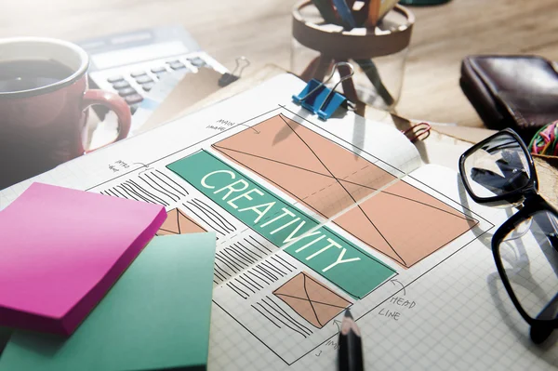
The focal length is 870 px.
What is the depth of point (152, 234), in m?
0.510
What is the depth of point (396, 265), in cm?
51.2
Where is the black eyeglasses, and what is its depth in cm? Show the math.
Position in the image: (523, 230)
Edge pixels: (493, 135), (549, 334)
Size in the image = √((549 − 493)² + (334 − 135)²) = 207 px
Actual size ≈ 12.6 cm
Depth = focal length × actual size ÷ size in the image = 870 × 12.6 ÷ 207 = 53.0 cm
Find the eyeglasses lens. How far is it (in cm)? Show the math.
Position in the image: (498, 167)
Edge pixels: (469, 184), (524, 152)
Size in the image = √((524 − 469)² + (184 − 152)²) = 64 px
Actual size ≈ 4.4 cm
Depth = focal length × actual size ÷ size in the image = 870 × 4.4 ÷ 64 = 59.8 cm
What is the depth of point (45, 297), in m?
0.459
